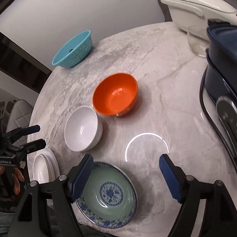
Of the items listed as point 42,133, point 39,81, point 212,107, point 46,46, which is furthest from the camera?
point 39,81

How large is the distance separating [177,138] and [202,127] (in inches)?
2.26

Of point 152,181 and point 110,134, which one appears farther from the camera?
point 110,134

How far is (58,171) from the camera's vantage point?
0.873 feet

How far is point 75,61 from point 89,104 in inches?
10.39

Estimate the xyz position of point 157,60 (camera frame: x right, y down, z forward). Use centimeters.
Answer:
(10.6, -16.6, 27.5)

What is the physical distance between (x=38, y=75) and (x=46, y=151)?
3.55 meters

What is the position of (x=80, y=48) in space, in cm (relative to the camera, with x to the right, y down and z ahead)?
(-16.2, -29.3, 37.9)

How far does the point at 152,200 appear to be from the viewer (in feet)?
0.54

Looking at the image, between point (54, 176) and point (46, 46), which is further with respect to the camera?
point (46, 46)

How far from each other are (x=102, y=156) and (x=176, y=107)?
0.638 feet

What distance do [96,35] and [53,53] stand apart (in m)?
0.47

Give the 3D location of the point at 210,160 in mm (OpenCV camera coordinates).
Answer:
(169, 74, 143)

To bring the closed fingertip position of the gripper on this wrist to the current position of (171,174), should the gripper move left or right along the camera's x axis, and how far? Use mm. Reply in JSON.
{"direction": "right", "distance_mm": 33}

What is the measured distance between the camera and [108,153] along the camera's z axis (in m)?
0.24

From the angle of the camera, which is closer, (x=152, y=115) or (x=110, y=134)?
(x=152, y=115)

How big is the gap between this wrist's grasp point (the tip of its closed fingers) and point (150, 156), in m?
0.09

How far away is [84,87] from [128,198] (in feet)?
1.14

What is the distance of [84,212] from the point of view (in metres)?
0.16

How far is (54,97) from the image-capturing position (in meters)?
0.44

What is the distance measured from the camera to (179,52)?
0.26m

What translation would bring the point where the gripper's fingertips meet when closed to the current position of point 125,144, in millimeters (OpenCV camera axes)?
(5, 8, 104)

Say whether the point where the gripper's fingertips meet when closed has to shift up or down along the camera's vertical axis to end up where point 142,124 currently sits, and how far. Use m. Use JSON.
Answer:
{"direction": "up", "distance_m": 0.033}

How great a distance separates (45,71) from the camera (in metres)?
2.40

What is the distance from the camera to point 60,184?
6.4 cm

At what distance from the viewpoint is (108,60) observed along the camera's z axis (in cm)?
36.5

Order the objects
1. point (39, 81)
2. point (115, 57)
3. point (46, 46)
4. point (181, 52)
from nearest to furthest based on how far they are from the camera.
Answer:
point (181, 52)
point (115, 57)
point (46, 46)
point (39, 81)
